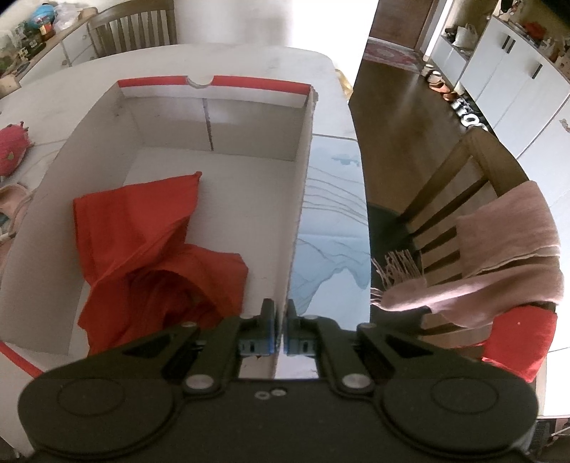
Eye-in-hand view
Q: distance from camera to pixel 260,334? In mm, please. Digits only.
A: 96
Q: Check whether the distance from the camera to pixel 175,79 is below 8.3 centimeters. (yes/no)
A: no
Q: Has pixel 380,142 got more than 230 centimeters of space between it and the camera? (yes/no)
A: no
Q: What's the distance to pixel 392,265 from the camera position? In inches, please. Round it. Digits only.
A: 24
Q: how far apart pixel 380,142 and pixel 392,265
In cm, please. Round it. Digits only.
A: 105
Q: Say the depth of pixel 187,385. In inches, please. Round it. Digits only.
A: 2
